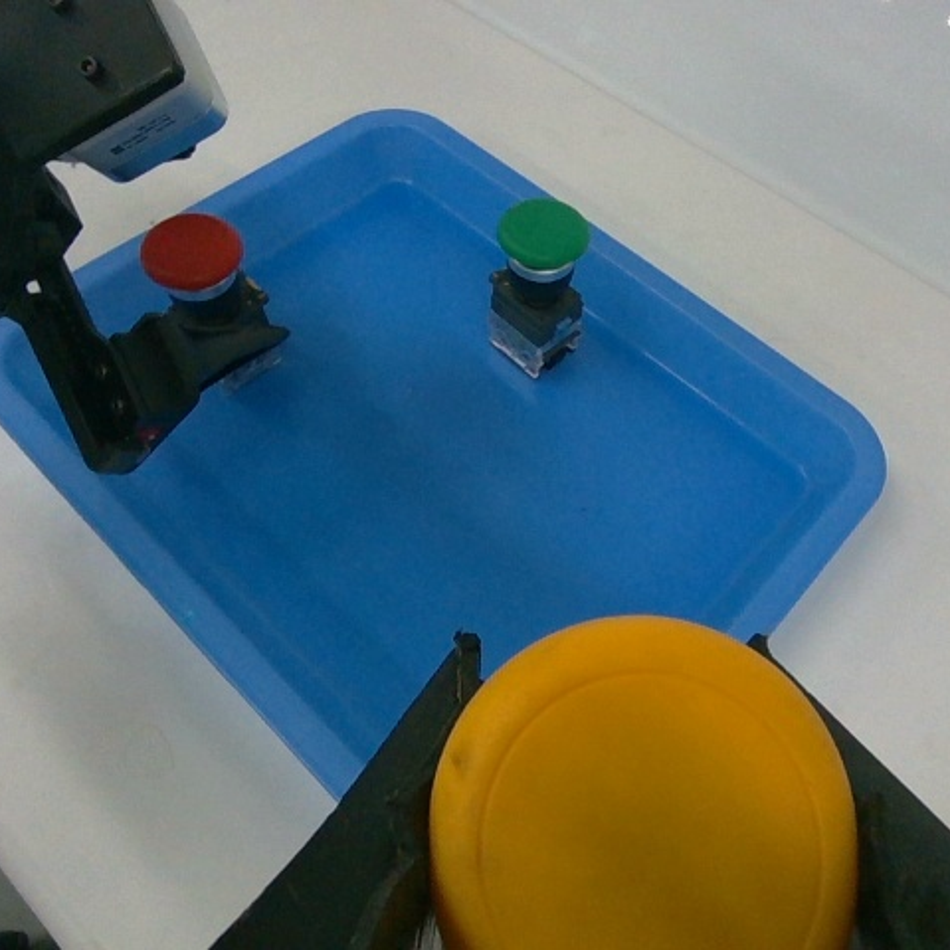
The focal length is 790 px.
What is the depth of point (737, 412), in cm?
37.1
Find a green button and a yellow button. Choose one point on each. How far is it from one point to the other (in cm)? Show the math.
Green button: pixel (545, 232), depth ≈ 32.2 cm
Yellow button: pixel (640, 792), depth ≈ 6.9 cm
Offset in the image plane ≈ 13.2 cm
Depth offset = 32.2 - 6.9 = 25.3 cm
Straight-line distance = √(offset in the image plane² + depth offset²) = √(13.2² + 25.3²) = 28.5 cm
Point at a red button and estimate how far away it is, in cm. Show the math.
Position in the image: (192, 252)
Edge pixels: (141, 254), (242, 254)
Span in the image = 242 - 141 = 101 px
Real span ≈ 3.7 cm
Depth = focal length × real span / span in the image = 790 × 3.7 / 101 = 28.9 cm
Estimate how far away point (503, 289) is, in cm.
34.9
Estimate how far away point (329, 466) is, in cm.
34.4
